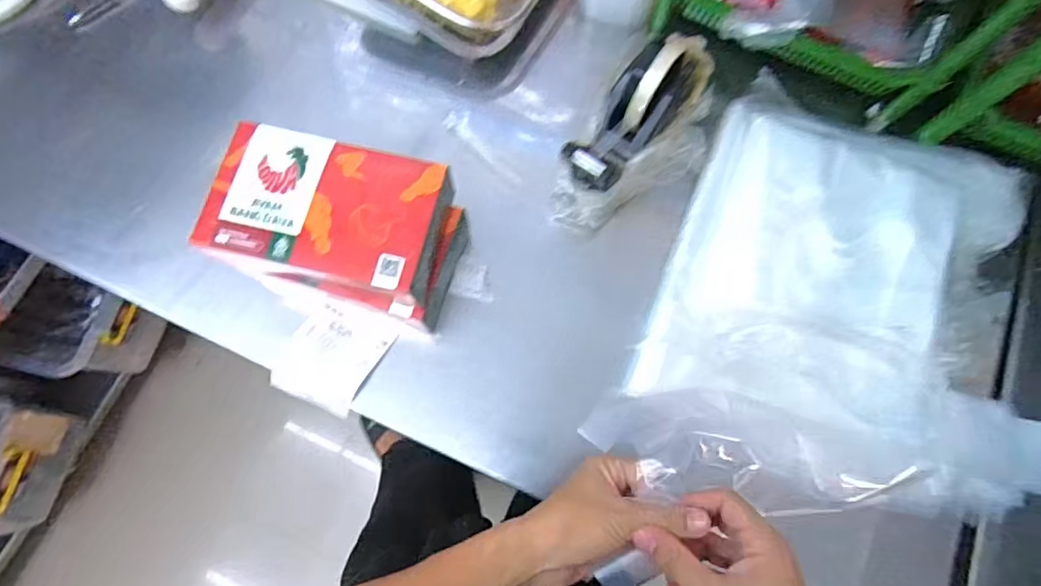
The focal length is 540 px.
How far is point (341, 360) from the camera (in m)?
0.50
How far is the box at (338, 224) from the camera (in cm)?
43.9
